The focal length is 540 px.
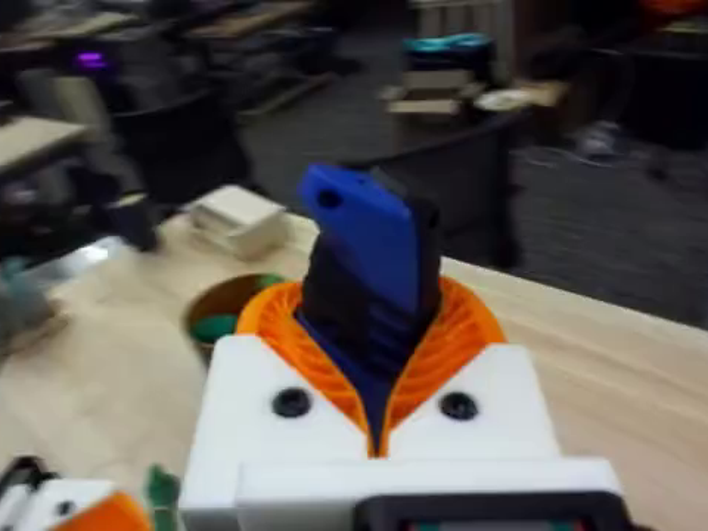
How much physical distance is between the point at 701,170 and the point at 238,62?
9.845ft

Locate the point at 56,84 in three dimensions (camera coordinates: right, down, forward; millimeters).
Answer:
(-1623, -990, 2954)

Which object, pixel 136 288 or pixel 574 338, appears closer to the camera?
pixel 574 338

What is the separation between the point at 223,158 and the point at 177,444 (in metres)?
1.474

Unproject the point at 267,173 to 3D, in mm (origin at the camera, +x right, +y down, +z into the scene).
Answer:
(-496, -532, 3106)

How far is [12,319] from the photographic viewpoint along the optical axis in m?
0.838

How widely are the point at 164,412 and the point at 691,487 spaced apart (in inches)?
22.63

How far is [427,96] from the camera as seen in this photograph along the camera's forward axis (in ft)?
9.749

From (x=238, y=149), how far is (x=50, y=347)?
1267mm

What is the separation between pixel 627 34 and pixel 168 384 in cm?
327.9

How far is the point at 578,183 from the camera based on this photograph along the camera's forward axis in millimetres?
2801

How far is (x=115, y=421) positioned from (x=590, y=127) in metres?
3.117

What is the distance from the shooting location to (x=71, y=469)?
0.628 metres

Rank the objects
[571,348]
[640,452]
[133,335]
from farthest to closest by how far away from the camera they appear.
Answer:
[133,335] → [571,348] → [640,452]

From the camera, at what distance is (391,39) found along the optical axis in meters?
5.431

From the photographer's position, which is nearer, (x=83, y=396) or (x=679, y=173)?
(x=83, y=396)

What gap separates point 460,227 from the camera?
1.377m

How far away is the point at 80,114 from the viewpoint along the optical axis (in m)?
3.026

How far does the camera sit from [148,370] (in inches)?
29.63

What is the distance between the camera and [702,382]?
0.574m

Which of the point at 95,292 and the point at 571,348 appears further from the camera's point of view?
the point at 95,292

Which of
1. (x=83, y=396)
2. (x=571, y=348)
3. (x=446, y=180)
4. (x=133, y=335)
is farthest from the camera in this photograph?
(x=446, y=180)

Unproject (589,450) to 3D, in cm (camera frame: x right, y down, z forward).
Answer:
(23.2, 18.3, 53.1)
